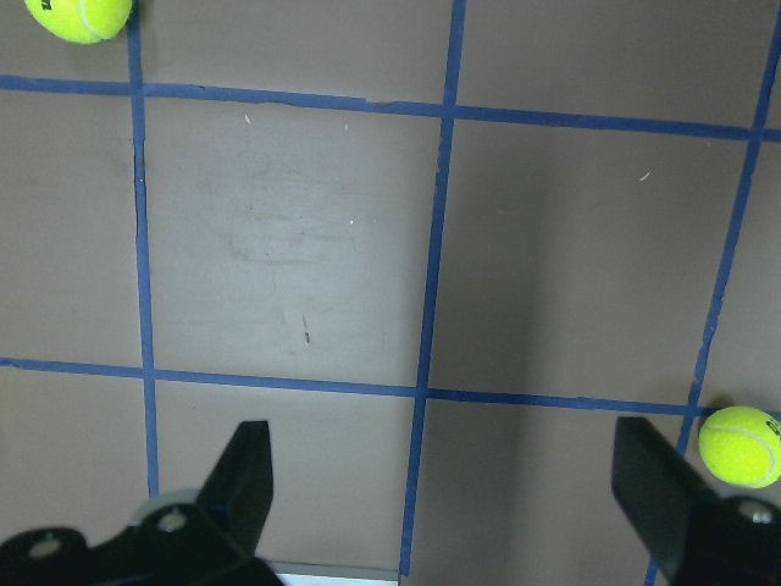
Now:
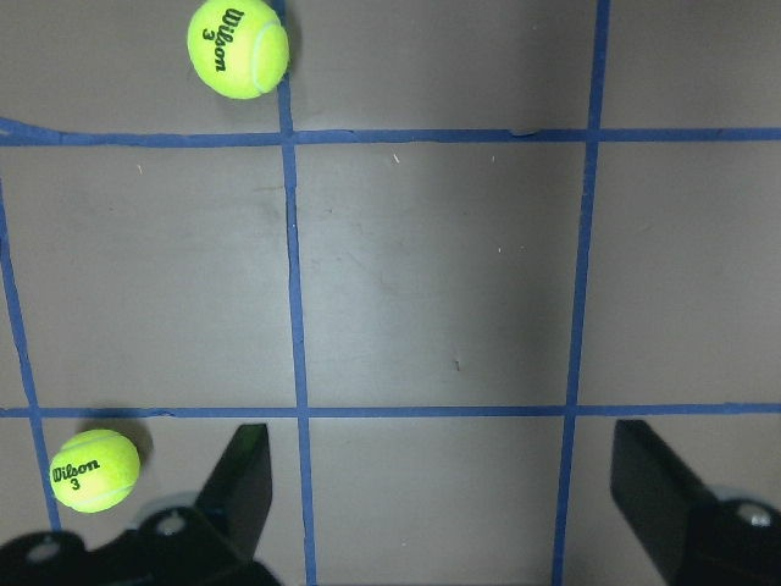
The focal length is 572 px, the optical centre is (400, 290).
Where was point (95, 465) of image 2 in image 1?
out of view
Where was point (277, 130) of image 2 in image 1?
[126, 80]
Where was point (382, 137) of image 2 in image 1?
[234, 96]
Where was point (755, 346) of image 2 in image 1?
[609, 341]
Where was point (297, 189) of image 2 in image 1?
[145, 143]
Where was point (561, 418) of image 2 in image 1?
[412, 399]
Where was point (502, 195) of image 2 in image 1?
[355, 166]
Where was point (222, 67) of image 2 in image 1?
[48, 6]
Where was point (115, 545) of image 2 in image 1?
on the gripper
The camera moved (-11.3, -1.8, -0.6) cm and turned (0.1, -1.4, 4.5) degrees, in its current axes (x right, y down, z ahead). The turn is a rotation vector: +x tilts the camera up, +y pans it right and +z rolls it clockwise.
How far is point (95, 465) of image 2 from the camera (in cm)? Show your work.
Match in image 1: out of view, so can't triangulate
Depth ≈ 46.4 cm
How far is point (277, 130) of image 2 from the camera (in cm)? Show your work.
Match in image 1: (126, 80)
Lens distortion: small
With the camera's turn undone = (126, 80) rotated by (-0.1, 1.4, -4.5) degrees = (128, 105)
Parallax in x = 128 - 277 = -149 px
Pixels from centre = 128 - 400 = -272 px
Depth = (focal length × move right - pixels from centre × move ahead) / parallax = (572 × (-11.3) - (-272) × (-0.6)) / (-149) = (-6463.6 - 163.2) / (-149) = -6626.8 / (-149) = 44.5 cm
